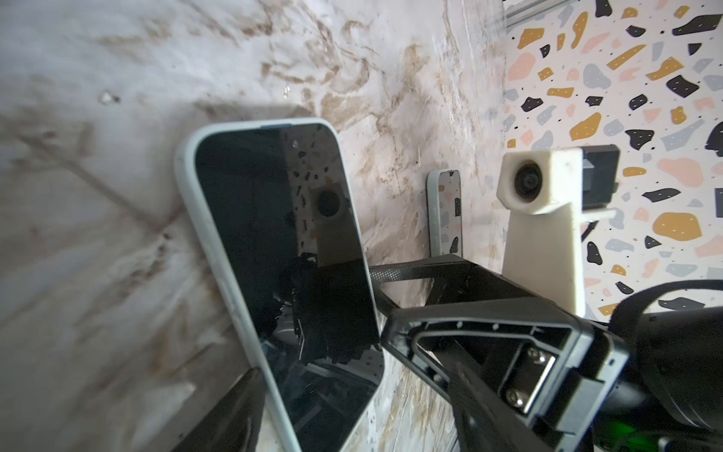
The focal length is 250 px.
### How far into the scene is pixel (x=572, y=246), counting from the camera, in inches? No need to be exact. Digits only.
5

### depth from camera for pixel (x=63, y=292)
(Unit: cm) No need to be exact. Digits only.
6

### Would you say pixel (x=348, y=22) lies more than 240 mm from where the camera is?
No.

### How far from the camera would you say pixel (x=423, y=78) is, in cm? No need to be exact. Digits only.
23

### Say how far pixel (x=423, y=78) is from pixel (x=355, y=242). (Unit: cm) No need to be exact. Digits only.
18

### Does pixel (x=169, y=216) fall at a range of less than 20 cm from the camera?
Yes.

